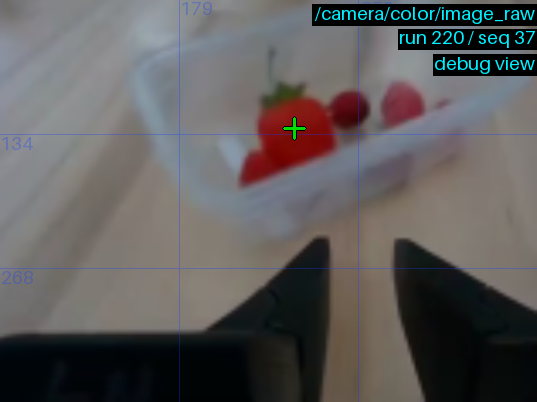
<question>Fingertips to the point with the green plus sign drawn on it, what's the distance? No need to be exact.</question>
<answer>~10 cm</answer>
